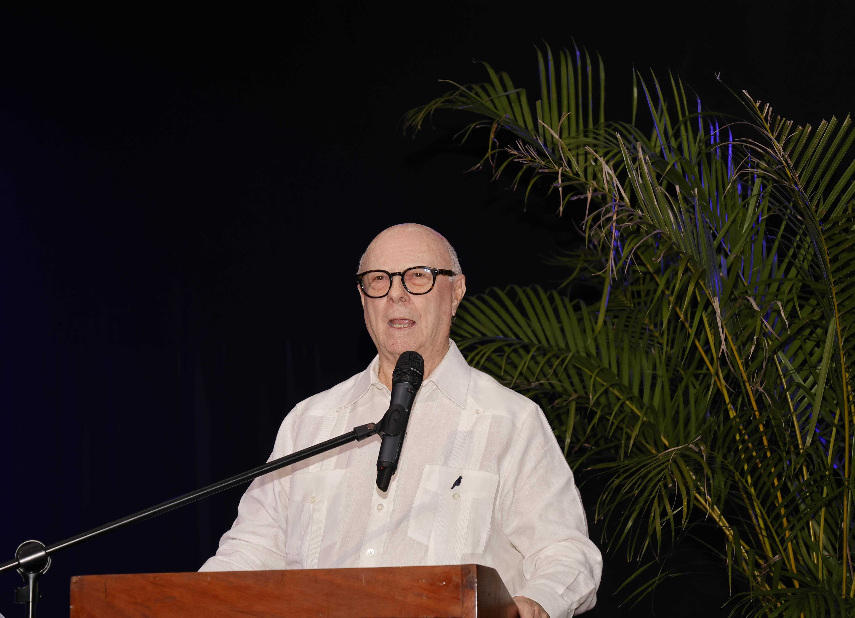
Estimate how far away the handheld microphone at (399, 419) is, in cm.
408.8
